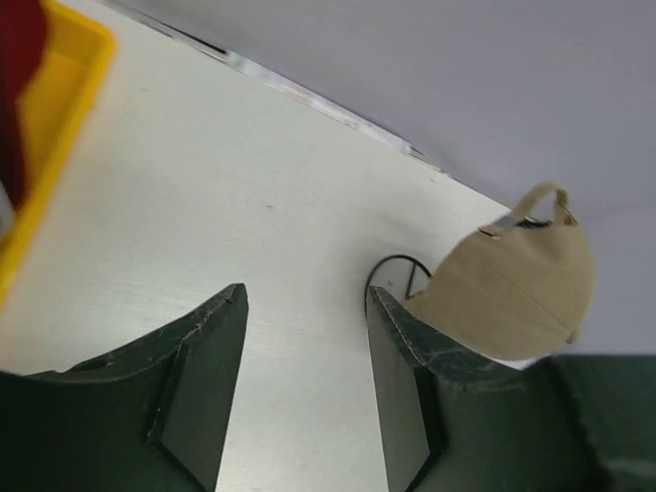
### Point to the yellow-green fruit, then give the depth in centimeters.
No yellow-green fruit visible

